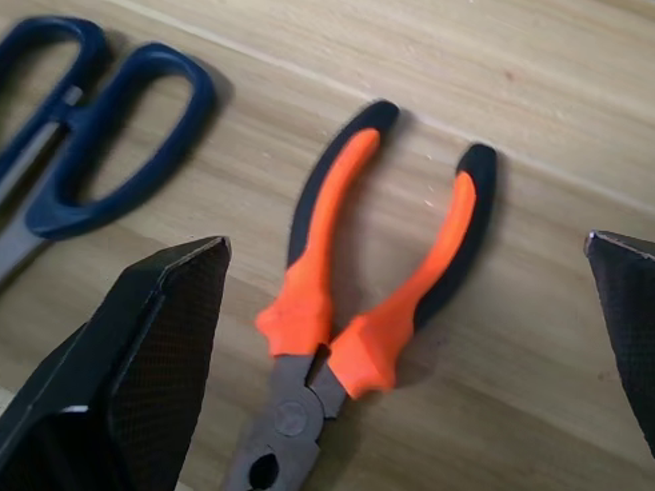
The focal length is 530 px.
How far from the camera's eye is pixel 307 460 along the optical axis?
0.135 m

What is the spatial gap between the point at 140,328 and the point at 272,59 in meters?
0.157

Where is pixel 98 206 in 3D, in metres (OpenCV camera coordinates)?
(-0.072, -0.013, 0.170)

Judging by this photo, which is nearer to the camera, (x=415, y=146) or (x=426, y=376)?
(x=426, y=376)

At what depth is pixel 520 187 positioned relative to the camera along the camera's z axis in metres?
0.176

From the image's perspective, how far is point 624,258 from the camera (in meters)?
0.086

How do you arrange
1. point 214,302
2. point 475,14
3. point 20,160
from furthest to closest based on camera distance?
point 475,14 > point 20,160 > point 214,302

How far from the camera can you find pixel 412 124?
18.7 centimetres

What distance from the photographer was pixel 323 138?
18.7cm

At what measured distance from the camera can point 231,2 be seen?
0.213m

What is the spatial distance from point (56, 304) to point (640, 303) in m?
0.160

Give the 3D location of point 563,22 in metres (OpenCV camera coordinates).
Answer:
(0.096, -0.090, 0.202)

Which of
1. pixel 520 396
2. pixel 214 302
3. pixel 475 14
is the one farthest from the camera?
pixel 475 14

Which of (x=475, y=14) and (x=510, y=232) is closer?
(x=510, y=232)

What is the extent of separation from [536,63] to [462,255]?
0.093m

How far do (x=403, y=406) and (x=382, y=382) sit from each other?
17 mm

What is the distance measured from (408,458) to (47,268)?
12.5cm

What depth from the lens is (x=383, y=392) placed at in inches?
5.98

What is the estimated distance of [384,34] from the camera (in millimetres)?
204

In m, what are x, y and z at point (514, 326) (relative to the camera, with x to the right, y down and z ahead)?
(0.057, 0.024, 0.158)

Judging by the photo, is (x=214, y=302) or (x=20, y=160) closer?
(x=214, y=302)

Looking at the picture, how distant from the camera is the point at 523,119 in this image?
186 mm

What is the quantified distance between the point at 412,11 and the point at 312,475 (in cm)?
17.3
